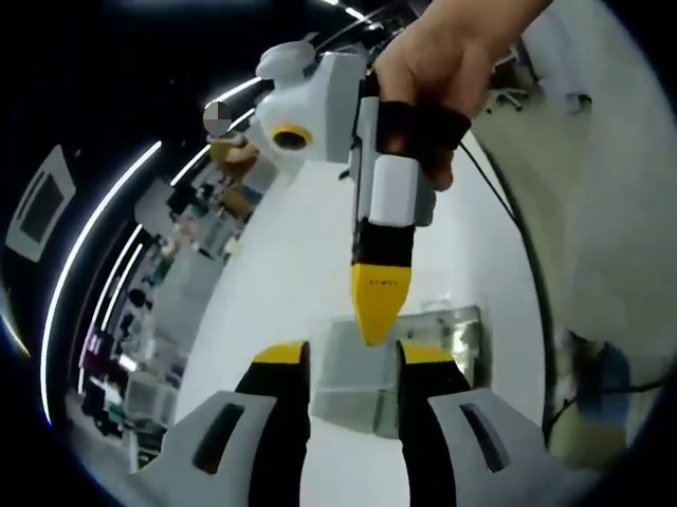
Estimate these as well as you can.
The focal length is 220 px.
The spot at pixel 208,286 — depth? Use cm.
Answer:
Approximately 100.5cm.
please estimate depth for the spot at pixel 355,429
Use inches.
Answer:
Approximately 8.6in.
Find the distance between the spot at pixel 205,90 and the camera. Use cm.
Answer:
Approximately 270.0cm.
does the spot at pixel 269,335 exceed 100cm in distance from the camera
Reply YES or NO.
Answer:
NO.
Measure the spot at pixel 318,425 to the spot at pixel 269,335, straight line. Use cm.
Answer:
Approximately 27.0cm.
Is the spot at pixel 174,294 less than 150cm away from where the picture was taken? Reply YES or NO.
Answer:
YES.
